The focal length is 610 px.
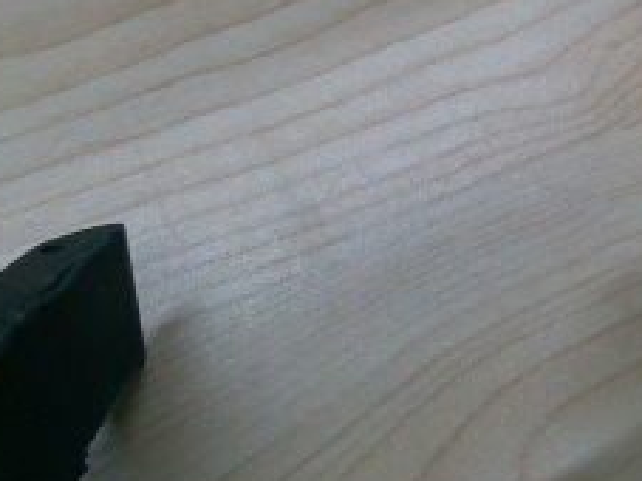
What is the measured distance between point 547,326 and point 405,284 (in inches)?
0.95

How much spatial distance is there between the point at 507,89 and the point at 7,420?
0.321ft

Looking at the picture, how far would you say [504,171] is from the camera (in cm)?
10.9

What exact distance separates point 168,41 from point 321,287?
0.061m

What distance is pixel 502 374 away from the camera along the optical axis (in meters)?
0.094

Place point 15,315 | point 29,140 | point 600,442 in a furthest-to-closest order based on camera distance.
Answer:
point 29,140, point 600,442, point 15,315

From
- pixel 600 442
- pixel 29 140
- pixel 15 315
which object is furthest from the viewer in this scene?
pixel 29 140

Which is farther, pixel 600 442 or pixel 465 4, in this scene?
pixel 465 4

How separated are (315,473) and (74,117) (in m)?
0.078

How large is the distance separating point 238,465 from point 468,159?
2.55 inches

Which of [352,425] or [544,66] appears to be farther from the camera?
[544,66]

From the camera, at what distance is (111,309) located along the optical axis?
0.271 feet

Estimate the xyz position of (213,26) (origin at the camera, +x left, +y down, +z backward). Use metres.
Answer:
(0.021, -0.043, -0.126)

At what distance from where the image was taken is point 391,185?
0.358 feet

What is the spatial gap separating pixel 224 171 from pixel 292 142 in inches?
0.52

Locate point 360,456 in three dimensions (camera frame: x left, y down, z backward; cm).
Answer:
(-0.6, 3.2, -9.0)

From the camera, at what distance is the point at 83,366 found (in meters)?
0.076

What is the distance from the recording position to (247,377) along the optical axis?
96 mm

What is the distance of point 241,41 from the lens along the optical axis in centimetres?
12.5

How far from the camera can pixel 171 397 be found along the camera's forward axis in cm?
9.6

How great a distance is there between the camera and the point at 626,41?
120mm

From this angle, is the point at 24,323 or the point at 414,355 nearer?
the point at 24,323

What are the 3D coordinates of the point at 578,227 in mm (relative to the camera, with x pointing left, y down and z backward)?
(-45, -2, -103)
